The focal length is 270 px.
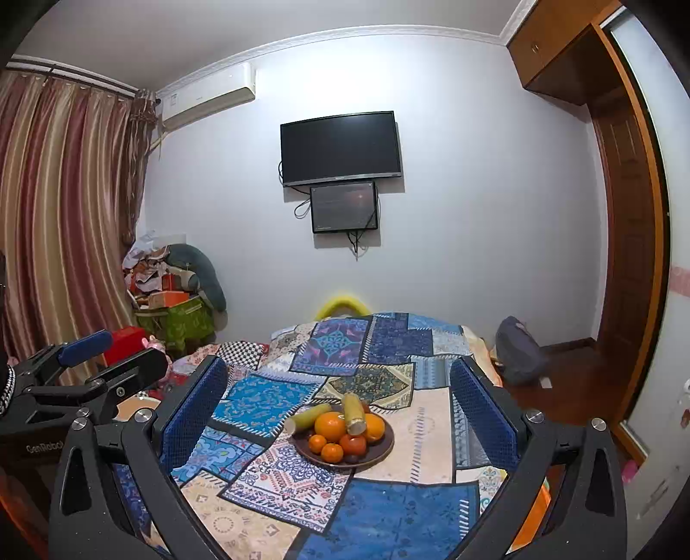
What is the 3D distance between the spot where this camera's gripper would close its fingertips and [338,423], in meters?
0.37

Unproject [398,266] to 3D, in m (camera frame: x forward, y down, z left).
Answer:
(1.615, -0.123, -0.380)

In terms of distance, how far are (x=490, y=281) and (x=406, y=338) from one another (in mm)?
1078

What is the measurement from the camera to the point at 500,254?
4.876 ft

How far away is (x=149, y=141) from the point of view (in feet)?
5.39

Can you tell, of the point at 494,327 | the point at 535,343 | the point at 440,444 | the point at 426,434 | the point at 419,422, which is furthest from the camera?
the point at 494,327

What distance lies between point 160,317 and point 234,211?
0.88 meters

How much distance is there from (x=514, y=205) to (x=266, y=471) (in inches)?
72.77

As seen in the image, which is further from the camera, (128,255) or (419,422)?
(128,255)

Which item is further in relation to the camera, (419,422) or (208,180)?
(208,180)

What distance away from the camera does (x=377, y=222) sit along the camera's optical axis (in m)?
1.52

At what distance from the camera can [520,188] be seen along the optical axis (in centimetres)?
136.6

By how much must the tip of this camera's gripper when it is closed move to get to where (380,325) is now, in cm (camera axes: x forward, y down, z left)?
(77.7, 10.1, -14.9)

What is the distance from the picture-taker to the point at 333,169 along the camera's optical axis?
1486mm

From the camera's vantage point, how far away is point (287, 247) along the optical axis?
1701mm

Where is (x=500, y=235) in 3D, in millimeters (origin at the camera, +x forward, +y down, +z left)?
(1461, -322, -1052)

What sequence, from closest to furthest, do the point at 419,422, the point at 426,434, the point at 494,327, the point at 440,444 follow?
1. the point at 440,444
2. the point at 426,434
3. the point at 419,422
4. the point at 494,327

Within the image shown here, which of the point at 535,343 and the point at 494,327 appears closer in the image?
the point at 535,343

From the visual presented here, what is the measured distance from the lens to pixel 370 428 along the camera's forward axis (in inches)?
17.03

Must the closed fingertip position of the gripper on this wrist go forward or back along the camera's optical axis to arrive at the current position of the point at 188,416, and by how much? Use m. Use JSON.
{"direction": "back", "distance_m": 0.050}

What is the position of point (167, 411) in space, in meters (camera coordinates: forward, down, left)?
(0.073, 0.045, 0.060)

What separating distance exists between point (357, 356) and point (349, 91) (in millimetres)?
1627

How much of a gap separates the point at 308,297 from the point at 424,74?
1746 mm

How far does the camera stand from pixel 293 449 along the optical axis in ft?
1.39

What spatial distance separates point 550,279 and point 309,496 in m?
1.96

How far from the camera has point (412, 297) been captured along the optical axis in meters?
1.64

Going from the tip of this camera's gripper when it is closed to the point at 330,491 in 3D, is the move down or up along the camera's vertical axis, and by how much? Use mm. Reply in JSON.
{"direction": "down", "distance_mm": 282}
